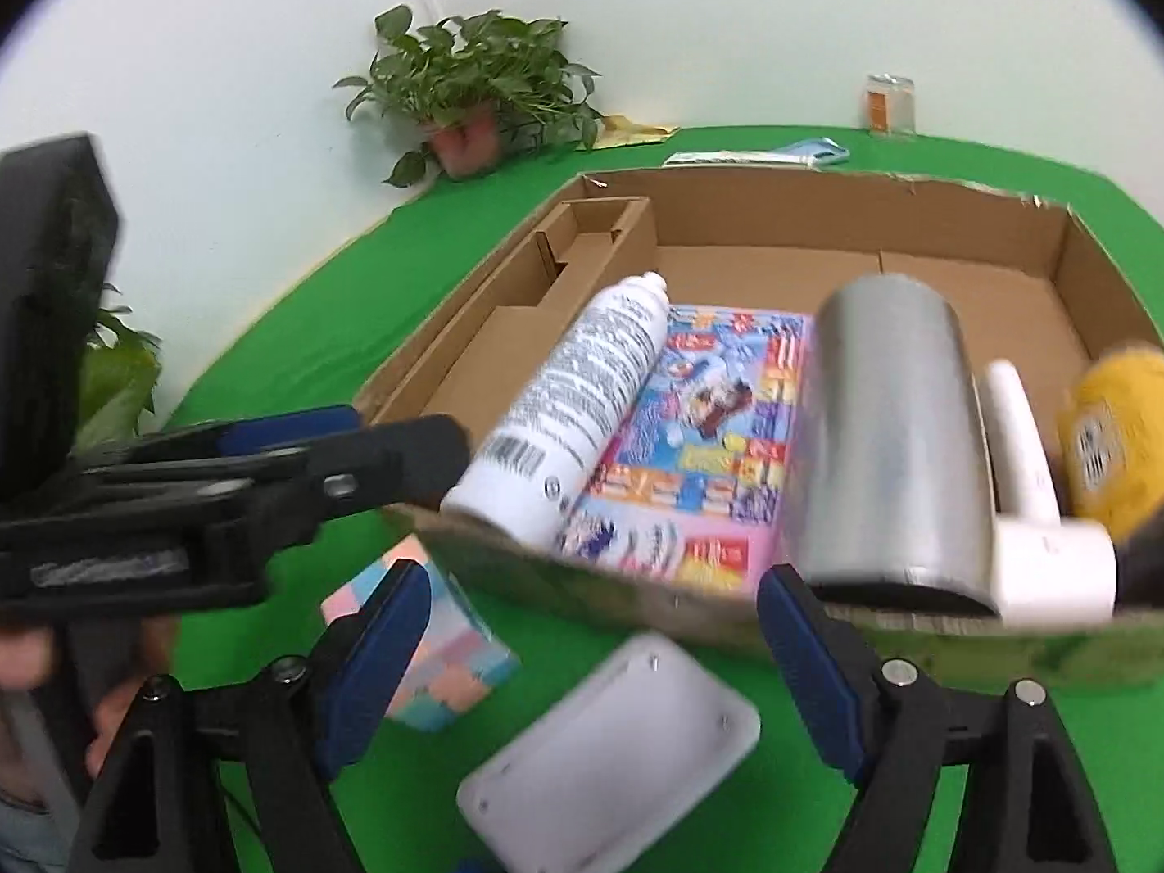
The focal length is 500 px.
**Would the silver cylinder near (890, 525) need a longer hook than the bottle near (536, 462) to pull it in to the camera?**
no

**If the silver cylinder near (890, 525) and the bottle near (536, 462) swapped places, on which side of the silver cylinder near (890, 525) would the bottle near (536, 462) then be in the image, left or right?**
right

**If the silver cylinder near (890, 525) were pushed to the left in the image, would it end up nearer the photo's centre?**
yes

